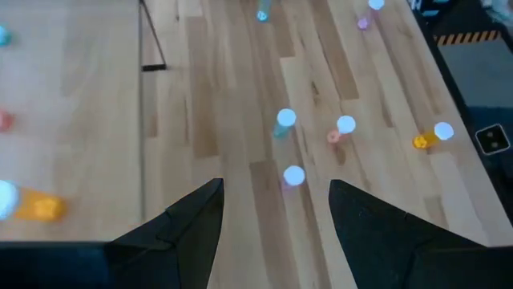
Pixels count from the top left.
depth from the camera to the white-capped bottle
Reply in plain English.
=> The photo places the white-capped bottle at a depth of 34.6 centimetres.
